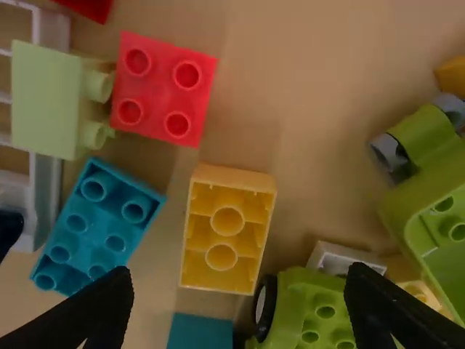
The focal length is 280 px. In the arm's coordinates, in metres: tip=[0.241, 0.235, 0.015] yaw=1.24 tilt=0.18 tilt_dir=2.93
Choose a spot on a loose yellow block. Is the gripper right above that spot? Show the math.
Loose yellow block: at (227, 229)
Going straight down, the gripper lands at: (241, 246)
Offset right in the image ~ -0.005 m
Offset up in the image ~ 0.008 m
Image right, in the arm's axes = (cos(yaw), sin(yaw)) = (cos(1.24), sin(1.24)) = (0.325, 0.946)
Image up, in the arm's axes = (-sin(yaw), cos(yaw)) = (-0.946, 0.325)
Move = offset right * image right + offset up * image up = -0.005 * (0.325, 0.946) + 0.008 * (-0.946, 0.325) = (-0.009, -0.002) m
Goal = tip + move = (0.241, 0.235) + (-0.009, -0.002) = (0.232, 0.233) m
Length of the move = sqrt((-0.009)**2 + (-0.002)**2) = 0.009 m
Lined up (within 0.02 m)? 0.009 < 0.02, so yes
